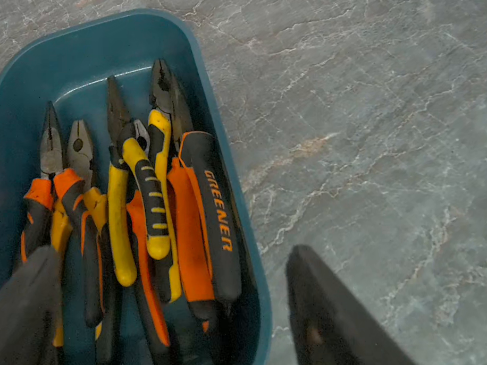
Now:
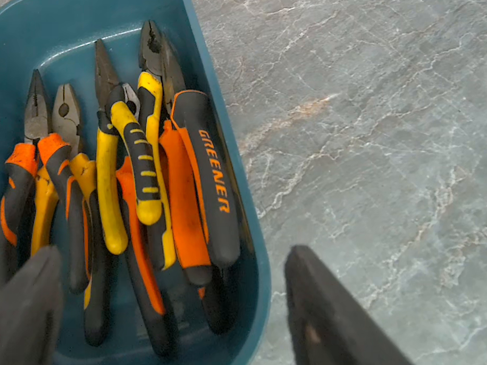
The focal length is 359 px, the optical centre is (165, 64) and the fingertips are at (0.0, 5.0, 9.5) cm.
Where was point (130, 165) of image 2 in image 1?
[141, 200]
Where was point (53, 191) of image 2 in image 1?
[68, 223]
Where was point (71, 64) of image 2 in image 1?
[85, 99]
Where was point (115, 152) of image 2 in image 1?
[125, 186]
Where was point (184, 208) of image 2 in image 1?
[190, 243]
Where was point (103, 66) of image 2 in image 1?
[116, 102]
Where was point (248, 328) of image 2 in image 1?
[249, 363]
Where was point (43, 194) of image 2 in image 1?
[58, 227]
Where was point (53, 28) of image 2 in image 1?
[68, 65]
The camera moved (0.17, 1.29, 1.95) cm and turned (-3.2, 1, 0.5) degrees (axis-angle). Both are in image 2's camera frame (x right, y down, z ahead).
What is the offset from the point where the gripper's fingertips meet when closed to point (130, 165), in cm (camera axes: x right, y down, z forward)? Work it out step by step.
Same point in image 1: (141, 200)
Lens distortion: small, but non-square pixels can throw off triangulation
Depth ≈ 24.1 cm
Right of the camera ≈ -2.3 cm
Down from the camera ≈ 6.4 cm
From the fingertips = (right, down, depth) − fingertips = (-2.3, 6.4, 24.1) − (0.0, 5.0, 9.5) = (-2.3, 1.4, 14.6) cm
Between the fingers? no
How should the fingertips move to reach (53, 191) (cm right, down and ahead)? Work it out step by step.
Same point in image 1: (68, 223)
Lens distortion: small, but non-square pixels can throw off triangulation
Depth ≈ 24.2 cm
Right of the camera ≈ -7.5 cm
Down from the camera ≈ 8.0 cm
From the fingertips = (right, down, depth) − fingertips = (-7.5, 8.0, 24.2) − (0.0, 5.0, 9.5) = (-7.5, 3.0, 14.7) cm
Between the fingers? no
